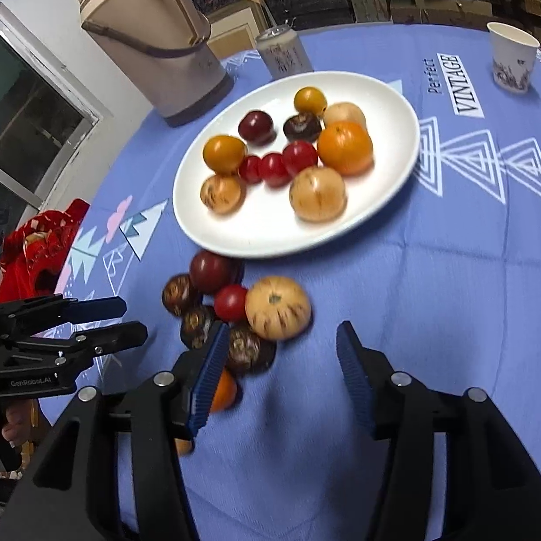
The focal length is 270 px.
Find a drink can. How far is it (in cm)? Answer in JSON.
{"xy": [283, 54], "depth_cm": 28.9}
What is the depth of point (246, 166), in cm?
23.9
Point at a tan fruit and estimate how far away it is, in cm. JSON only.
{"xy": [278, 308], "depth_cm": 17.1}
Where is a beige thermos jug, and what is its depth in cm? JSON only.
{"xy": [155, 49], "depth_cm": 26.8}
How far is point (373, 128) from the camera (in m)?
0.231
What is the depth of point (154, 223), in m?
0.322
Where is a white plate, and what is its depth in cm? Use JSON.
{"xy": [390, 102], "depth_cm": 21.5}
